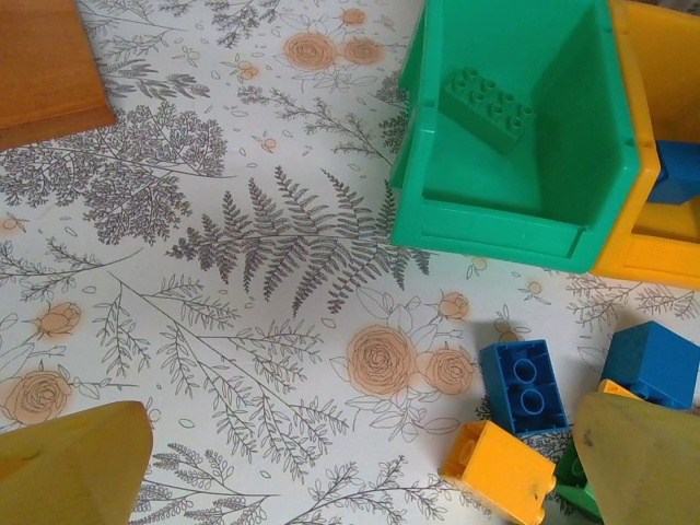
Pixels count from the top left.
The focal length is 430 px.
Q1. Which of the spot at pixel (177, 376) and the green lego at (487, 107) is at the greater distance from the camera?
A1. green lego at (487, 107)

